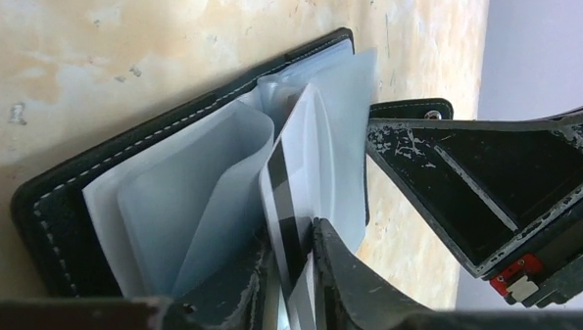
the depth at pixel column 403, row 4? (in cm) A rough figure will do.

26 centimetres.

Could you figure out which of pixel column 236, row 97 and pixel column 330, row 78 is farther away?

Pixel column 330, row 78.

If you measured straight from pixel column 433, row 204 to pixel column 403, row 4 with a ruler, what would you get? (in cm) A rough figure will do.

14 centimetres.

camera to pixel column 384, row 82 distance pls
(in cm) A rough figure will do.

24 centimetres.

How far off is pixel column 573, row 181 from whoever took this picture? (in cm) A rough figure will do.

16 centimetres.

